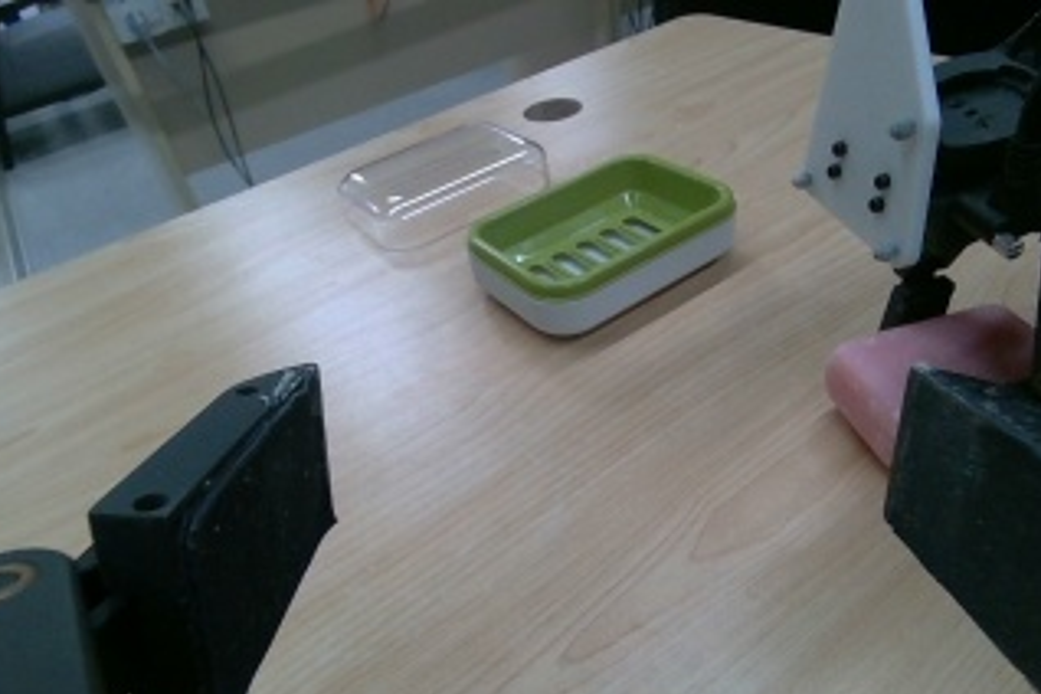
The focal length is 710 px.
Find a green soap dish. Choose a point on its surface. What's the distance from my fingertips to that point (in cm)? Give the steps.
Where the fingertips would meet: pixel (600, 405), depth ≈ 11.2 cm
Green soap dish: pixel (577, 253), depth ≈ 39.5 cm
Forward = object depth − fingertip depth = 39.5 − 11.2 = 28.3 cm
Right of the fingertips ≈ 1.3 cm
Down from the fingertips ≈ -8.0 cm
Total distance = √(forward² + right² + down²) = √(28.3² + 1.3² + (-8.0)²) = 29.4 cm
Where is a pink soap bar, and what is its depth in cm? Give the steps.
Location: (973, 342)
Edges: (846, 416), (1010, 312)
Apparent span = √((1010 − 846)² + (416 − 312)²) = 194 px
True span ≈ 7.8 cm
Distance = focal length × true span ÷ apparent span = 710 × 7.8 ÷ 194 = 28.5 cm
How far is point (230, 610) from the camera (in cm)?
7.2
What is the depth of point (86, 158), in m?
2.70
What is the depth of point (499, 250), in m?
0.40
